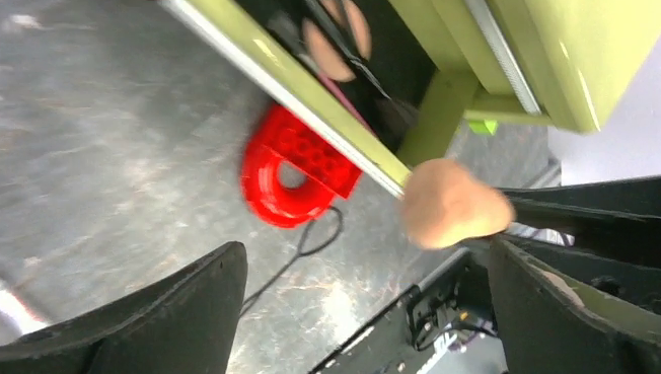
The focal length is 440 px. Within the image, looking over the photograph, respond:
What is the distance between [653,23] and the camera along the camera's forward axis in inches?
11.99

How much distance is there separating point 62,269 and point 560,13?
321 millimetres

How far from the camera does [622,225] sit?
0.17 metres

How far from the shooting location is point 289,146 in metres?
0.33

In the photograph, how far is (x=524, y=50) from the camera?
269mm

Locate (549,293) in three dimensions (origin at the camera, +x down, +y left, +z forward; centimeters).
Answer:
(2.4, -4.9, 9.3)

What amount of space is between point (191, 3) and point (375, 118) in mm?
192

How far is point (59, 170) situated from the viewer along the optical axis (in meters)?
0.26

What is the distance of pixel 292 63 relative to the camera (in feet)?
0.81

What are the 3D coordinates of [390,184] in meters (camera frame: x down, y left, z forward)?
(-0.001, -0.046, 0.326)

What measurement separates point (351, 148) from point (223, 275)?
0.18 meters

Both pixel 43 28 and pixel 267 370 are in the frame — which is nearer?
pixel 43 28

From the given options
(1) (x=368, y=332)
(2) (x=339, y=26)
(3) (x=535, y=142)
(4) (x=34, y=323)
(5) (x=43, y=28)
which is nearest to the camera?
(5) (x=43, y=28)

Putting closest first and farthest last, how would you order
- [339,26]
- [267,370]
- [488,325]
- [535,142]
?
[339,26]
[267,370]
[488,325]
[535,142]

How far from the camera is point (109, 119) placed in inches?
10.61

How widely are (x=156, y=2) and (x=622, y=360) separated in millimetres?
291

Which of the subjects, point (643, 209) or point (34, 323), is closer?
point (643, 209)

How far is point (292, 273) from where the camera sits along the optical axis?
38.1 cm

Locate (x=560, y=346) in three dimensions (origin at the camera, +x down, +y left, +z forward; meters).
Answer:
(0.034, -0.049, 0.088)

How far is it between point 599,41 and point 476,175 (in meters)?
0.29

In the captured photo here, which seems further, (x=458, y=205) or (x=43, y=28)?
(x=43, y=28)

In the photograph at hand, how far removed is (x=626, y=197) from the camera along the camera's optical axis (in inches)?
6.59

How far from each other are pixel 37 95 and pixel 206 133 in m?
0.10
